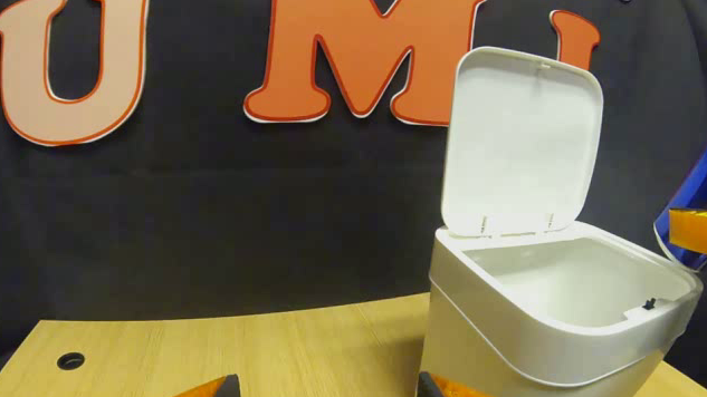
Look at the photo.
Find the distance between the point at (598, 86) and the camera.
Maybe 28.7 centimeters.
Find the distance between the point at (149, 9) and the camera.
Maybe 35.7 centimeters.
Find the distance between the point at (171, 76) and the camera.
Maybe 40.8 centimeters.
